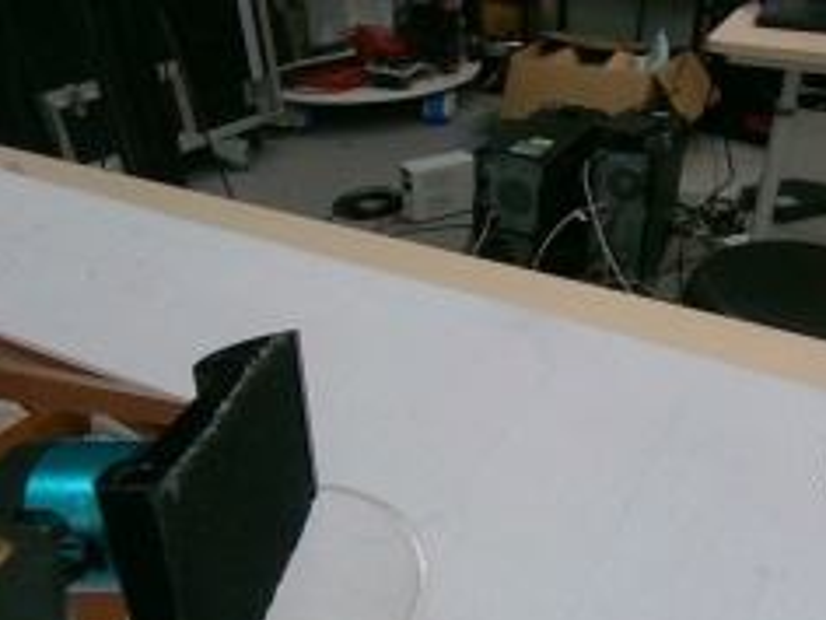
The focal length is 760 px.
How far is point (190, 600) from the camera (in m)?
0.075
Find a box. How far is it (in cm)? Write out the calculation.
Pixel: (572, 71)
Edge pixels: (509, 76), (709, 80)
Apparent size = sqrt((709 - 509)**2 + (80 - 76)**2) = 200 px
Actual size ~ 70.6 cm
Distance = focal length * actual size / apparent size = 760 * 70.6 / 200 = 268.3 cm
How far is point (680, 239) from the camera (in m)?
2.161
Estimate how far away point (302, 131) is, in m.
2.867
